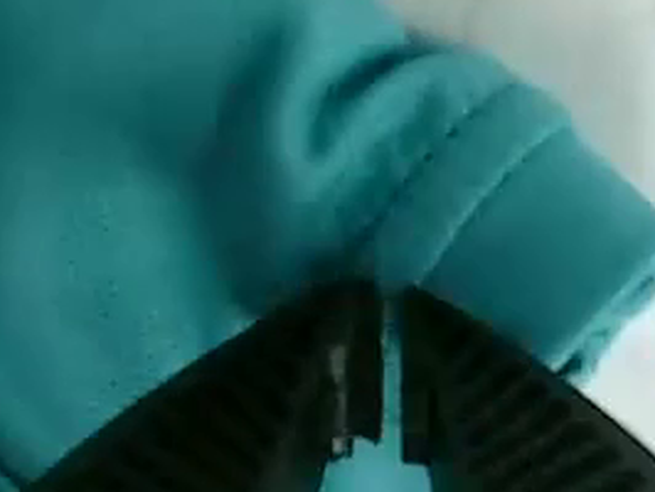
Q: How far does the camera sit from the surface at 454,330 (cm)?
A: roughly 12.4 cm
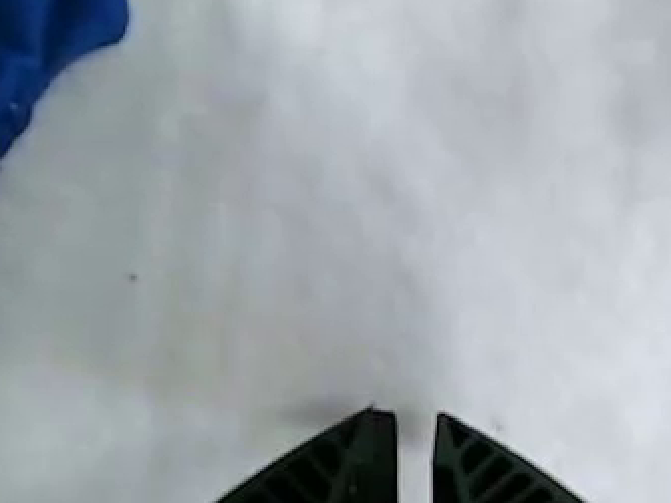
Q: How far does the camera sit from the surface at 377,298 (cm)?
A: roughly 12.3 cm
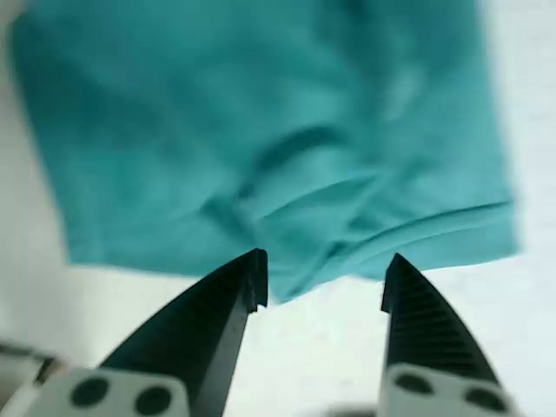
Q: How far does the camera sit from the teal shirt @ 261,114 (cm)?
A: roughly 15.4 cm
